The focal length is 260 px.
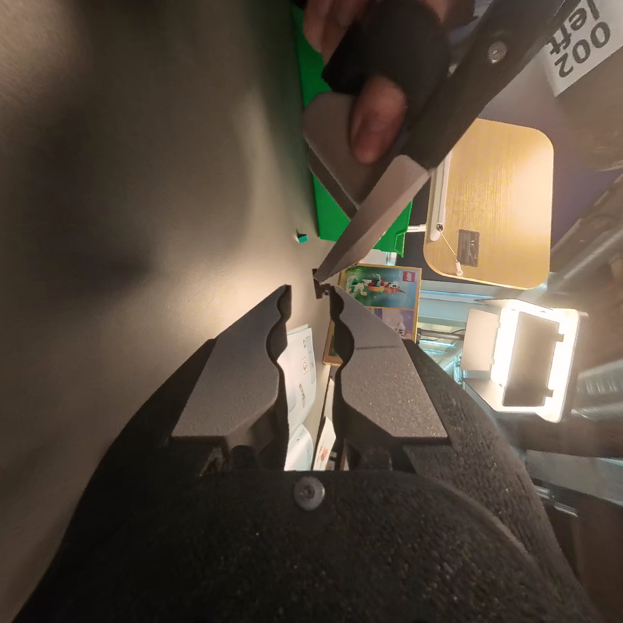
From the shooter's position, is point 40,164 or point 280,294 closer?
point 40,164

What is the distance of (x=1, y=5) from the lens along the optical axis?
0.060m

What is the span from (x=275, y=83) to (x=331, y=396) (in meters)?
0.518

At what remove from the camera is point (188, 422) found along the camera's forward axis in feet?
0.221

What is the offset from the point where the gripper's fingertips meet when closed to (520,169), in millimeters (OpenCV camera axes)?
(419, -271, 369)

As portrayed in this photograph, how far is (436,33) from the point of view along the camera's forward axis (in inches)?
3.56

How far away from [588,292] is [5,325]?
4435mm

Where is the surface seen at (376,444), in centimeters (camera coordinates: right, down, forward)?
(1.7, 3.4, 6.6)

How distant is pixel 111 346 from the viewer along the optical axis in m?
0.094

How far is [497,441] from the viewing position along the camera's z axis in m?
0.063

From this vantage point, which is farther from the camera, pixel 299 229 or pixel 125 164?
pixel 299 229

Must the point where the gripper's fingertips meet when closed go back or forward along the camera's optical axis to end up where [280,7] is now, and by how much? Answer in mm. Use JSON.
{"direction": "forward", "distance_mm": 22}

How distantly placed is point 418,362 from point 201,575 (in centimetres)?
7.3

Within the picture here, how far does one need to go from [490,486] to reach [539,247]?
2.023 ft

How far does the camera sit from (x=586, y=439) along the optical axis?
10.195 ft

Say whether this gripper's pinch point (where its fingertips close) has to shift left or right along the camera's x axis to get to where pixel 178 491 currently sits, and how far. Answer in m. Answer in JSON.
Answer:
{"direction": "left", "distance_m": 0.025}

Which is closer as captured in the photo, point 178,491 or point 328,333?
point 178,491

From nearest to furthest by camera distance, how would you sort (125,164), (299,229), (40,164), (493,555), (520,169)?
(493,555) < (40,164) < (125,164) < (299,229) < (520,169)

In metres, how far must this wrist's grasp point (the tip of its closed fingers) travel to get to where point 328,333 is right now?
0.303

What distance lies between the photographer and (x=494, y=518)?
0.049 metres

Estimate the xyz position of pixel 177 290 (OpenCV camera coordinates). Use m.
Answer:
(-0.062, -0.010, 0.120)

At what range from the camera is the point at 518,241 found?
0.499m

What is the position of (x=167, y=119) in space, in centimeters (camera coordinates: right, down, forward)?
(-5.8, -7.7, 10.5)

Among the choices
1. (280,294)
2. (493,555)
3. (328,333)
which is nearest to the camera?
(493,555)

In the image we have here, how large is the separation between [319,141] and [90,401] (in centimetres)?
13.3

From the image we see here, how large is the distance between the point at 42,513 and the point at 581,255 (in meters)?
3.972

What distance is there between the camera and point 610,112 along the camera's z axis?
0.399 feet
